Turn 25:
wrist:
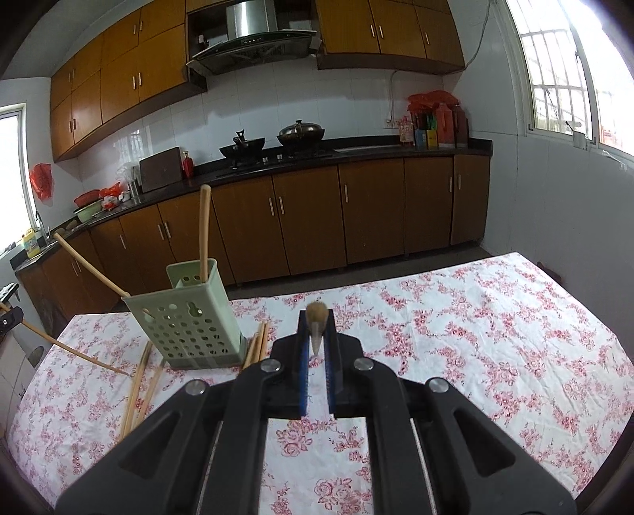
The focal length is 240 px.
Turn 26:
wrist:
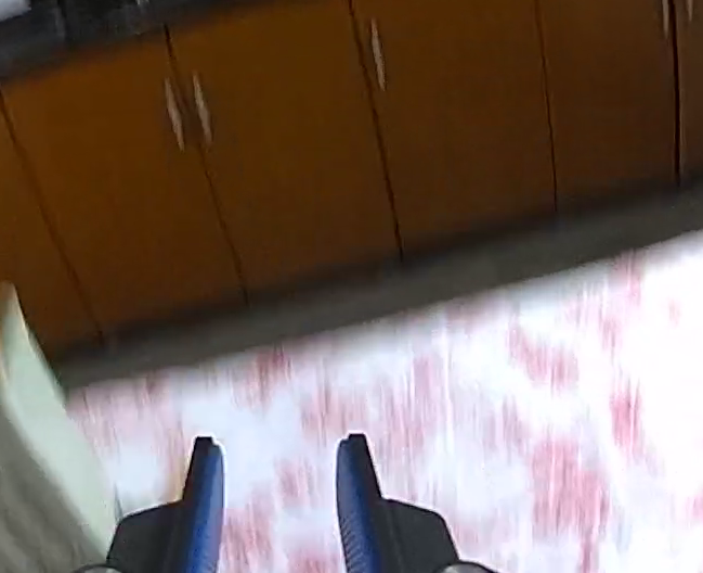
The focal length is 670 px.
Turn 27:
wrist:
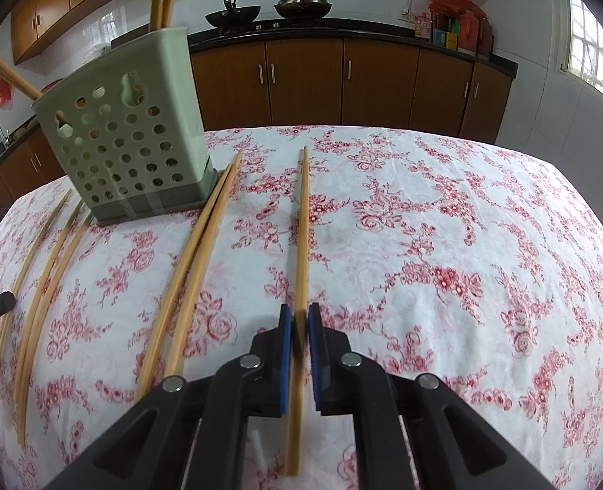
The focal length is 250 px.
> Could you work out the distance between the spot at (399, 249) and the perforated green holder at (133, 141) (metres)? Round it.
About 0.2 m
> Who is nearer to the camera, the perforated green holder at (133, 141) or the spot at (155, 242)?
The perforated green holder at (133, 141)
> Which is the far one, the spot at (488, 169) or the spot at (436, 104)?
The spot at (436, 104)
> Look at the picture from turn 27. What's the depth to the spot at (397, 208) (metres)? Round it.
About 0.2 m
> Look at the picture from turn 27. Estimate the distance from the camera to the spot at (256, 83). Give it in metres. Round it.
About 1.0 m
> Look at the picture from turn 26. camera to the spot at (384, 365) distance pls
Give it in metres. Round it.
About 0.4 m
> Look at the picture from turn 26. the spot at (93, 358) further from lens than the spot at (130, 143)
Yes
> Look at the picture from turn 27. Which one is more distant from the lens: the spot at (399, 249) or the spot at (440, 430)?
The spot at (399, 249)
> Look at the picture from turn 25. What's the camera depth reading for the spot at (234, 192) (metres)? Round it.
About 1.3 m
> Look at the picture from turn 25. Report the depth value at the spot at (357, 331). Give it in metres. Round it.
About 0.3 m
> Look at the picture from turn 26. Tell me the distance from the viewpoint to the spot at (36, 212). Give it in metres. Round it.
About 1.3 m
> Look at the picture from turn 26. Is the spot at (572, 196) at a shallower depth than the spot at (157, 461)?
No
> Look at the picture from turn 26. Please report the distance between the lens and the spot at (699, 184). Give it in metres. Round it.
About 1.6 m
